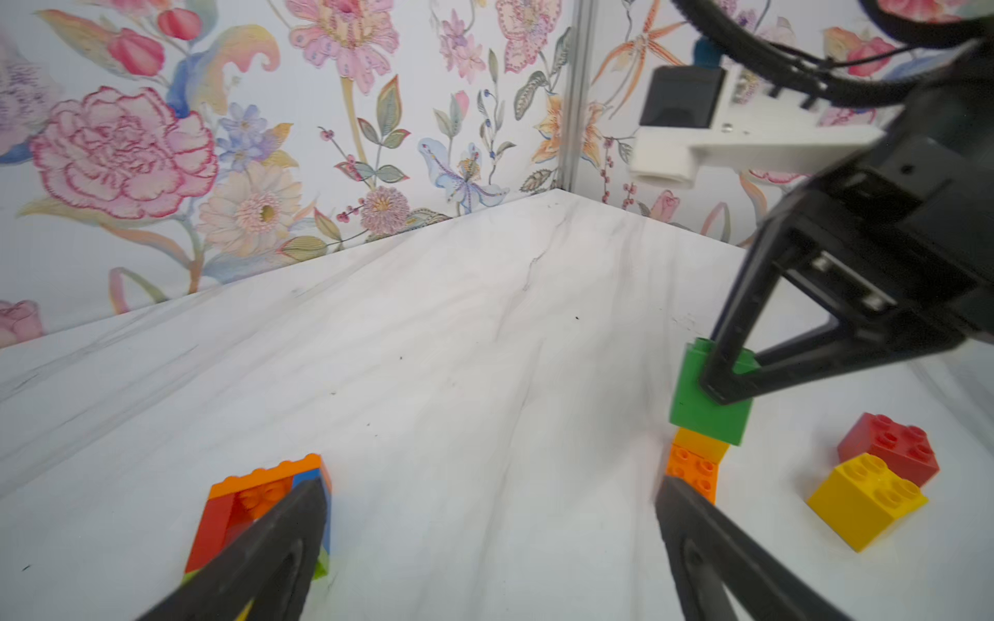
In this image, the small green studded plastic brick near column 699, row 415 sits on the gripper's right.
Along where the gripper points, the separation between its tips and the yellow brick near column 864, row 497 is 2.9 inches.
To bring the tool in line with the yellow brick near column 864, row 497, nudge it right.
The along-axis distance from the fingertips to the small green studded plastic brick near column 699, row 415 works out to 2.6 inches.
